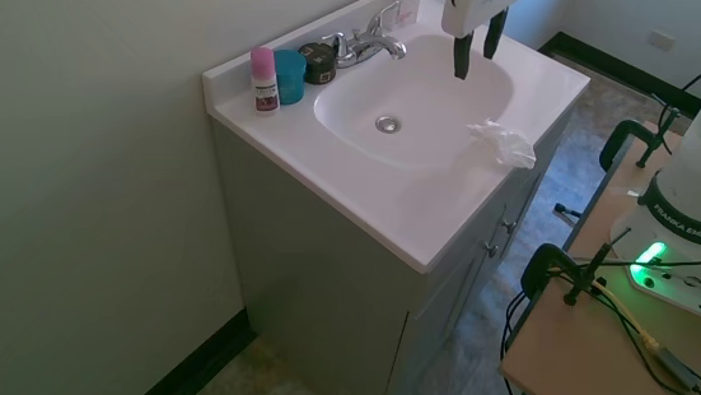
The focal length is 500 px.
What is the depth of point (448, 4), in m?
0.697
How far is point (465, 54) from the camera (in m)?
0.774
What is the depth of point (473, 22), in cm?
72.7
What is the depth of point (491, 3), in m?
0.748
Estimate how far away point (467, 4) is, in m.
0.687
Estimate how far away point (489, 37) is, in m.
0.848
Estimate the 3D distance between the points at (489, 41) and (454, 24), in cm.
16.5
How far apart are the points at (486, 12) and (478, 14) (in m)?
0.023
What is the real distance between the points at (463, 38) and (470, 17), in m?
0.050
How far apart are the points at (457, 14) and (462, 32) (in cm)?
3.0
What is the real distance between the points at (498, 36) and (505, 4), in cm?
6.6
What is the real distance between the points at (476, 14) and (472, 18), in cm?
1.0
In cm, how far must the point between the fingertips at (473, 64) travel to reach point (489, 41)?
4.9
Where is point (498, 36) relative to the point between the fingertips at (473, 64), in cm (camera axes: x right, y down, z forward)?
4.1, -4.7, 0.0
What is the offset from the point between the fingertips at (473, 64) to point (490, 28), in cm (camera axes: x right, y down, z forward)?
2.7, -5.9, -0.6
